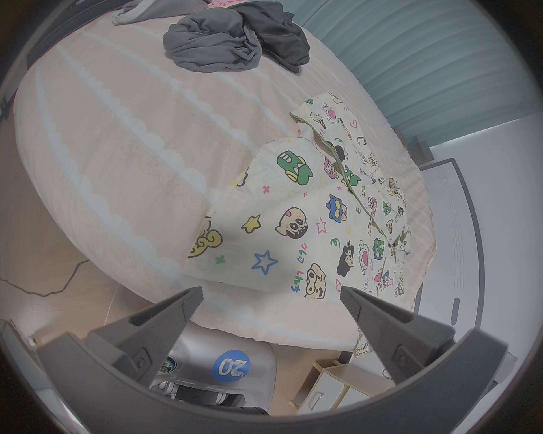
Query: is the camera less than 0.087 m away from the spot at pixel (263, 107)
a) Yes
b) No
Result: b
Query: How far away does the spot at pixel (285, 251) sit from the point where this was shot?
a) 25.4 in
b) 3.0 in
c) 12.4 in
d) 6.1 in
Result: d
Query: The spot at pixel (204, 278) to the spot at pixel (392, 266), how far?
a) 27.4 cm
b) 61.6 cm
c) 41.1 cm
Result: c
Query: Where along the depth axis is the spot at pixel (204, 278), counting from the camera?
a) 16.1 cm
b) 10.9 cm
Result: b
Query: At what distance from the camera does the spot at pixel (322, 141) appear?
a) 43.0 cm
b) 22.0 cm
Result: b
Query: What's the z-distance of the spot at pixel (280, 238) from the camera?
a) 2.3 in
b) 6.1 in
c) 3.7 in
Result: b
